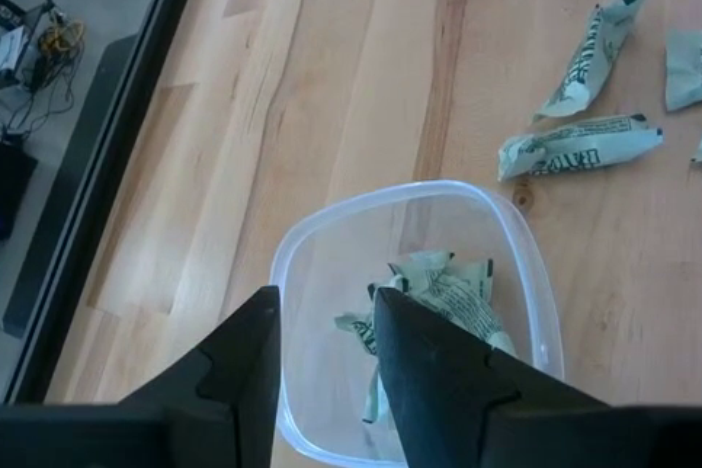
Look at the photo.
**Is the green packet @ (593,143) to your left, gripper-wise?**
No.

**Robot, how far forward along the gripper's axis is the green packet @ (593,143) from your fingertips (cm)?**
About 7.1 centimeters.

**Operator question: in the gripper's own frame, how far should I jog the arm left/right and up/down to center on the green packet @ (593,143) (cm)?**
10.0 centimeters to the right; 2.6 centimeters up.

